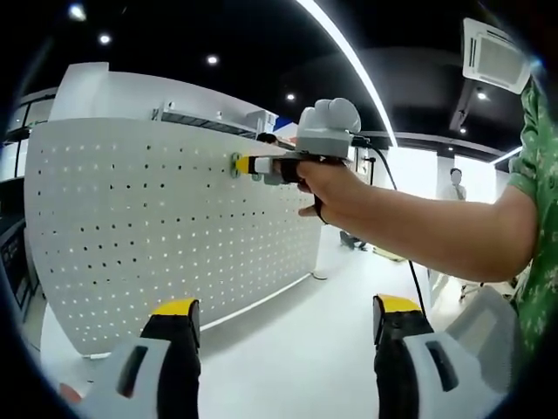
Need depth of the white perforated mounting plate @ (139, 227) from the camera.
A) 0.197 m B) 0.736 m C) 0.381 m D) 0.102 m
A
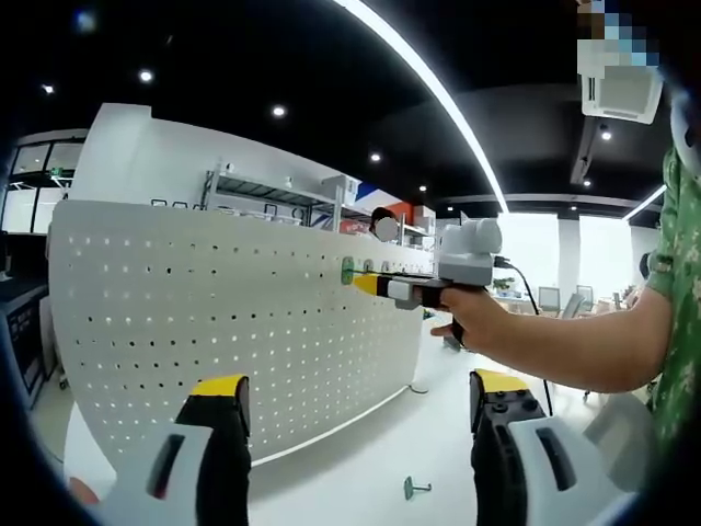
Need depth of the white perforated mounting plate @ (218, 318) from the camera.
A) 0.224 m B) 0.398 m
A
